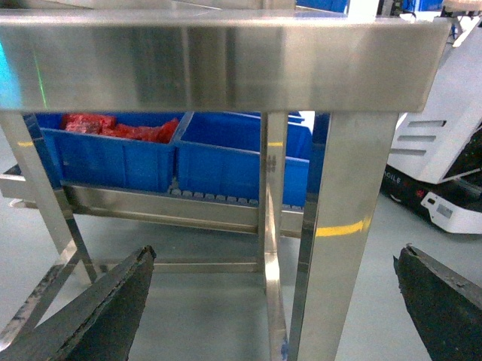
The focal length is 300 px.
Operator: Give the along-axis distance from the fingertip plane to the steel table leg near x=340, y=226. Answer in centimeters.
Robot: About 7.9 cm along the axis.
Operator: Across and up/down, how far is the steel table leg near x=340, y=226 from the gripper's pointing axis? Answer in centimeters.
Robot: Move the gripper 5.0 cm to the right and 4.8 cm down.
